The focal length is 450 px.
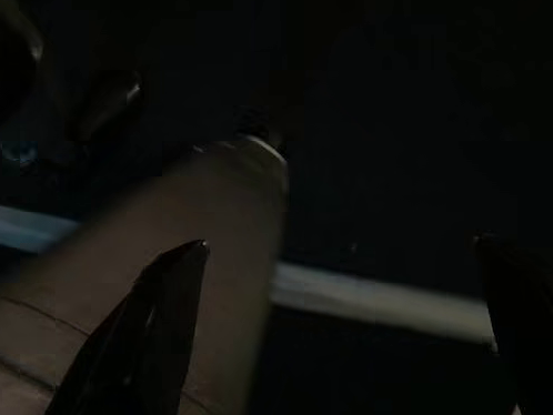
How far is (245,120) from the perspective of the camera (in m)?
0.625

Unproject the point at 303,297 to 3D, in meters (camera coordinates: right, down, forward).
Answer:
(0.038, 0.123, 0.618)

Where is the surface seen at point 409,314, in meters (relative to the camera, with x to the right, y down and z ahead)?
(0.183, 0.147, 0.615)

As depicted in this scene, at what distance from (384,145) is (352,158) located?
48 millimetres

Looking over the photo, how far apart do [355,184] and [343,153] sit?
0.151 ft

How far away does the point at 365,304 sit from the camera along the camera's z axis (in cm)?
61.5

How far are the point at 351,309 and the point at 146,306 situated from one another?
0.564 m

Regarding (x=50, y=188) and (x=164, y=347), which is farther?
(x=50, y=188)

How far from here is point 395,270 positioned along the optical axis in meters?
0.623

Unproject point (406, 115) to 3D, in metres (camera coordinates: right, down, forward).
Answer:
(0.183, -0.129, 0.617)

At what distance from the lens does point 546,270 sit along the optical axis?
0.268 ft

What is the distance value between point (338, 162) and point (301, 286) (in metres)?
0.177

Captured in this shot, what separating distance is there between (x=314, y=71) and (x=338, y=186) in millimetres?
162

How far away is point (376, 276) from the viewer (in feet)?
2.047

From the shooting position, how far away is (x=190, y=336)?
102mm

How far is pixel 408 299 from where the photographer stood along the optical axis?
2.009 feet

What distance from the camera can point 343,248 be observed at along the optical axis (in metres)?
0.620

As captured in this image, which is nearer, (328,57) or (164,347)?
(164,347)

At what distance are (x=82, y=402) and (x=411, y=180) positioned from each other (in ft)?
1.945

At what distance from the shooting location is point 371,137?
61.3 centimetres
